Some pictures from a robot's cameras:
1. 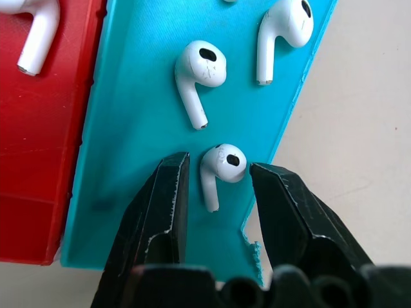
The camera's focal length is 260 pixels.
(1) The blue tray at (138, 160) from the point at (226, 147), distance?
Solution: 3.4 cm
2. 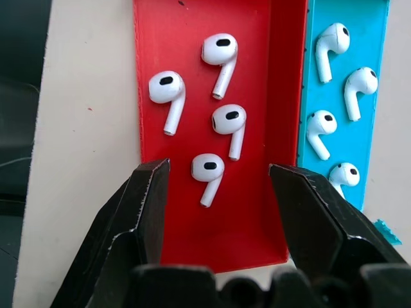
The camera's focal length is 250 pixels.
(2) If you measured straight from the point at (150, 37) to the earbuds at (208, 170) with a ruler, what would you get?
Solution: 7.2 cm
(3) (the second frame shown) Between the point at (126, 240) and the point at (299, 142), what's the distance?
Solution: 9.1 cm
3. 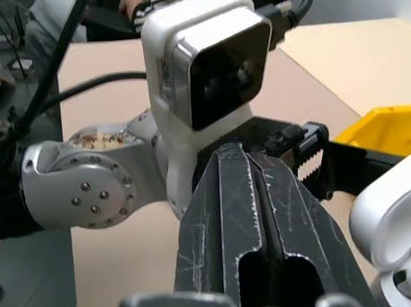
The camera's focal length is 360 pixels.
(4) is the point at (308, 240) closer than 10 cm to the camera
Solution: yes
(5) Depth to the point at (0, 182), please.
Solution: 22.5 cm
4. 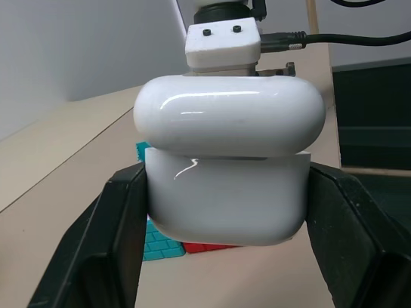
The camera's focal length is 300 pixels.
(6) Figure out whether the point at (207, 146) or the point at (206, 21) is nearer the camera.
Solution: the point at (207, 146)
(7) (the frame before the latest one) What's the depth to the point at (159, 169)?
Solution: 21.3 cm
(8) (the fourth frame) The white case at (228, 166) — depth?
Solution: 8.5 cm
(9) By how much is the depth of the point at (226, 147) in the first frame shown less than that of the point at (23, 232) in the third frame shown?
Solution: 14.5 cm
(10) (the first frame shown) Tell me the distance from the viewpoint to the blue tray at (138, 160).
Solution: 9.8 cm
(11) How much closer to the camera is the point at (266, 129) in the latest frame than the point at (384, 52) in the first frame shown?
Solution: 3.9 cm
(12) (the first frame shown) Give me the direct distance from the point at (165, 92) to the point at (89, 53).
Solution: 3.3 cm
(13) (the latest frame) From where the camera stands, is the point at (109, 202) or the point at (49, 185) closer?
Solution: the point at (109, 202)
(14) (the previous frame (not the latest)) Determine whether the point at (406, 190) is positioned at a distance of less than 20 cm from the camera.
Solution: yes
